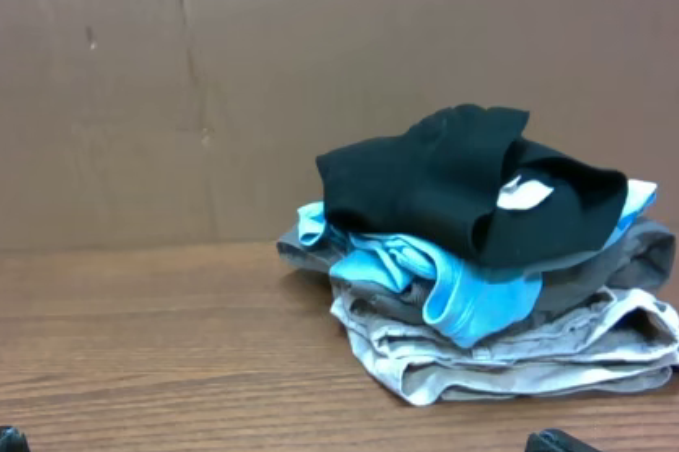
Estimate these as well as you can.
Question: How long is it, the dark cloth at x=415, y=182 in cm? Just the number.
Answer: 21.1

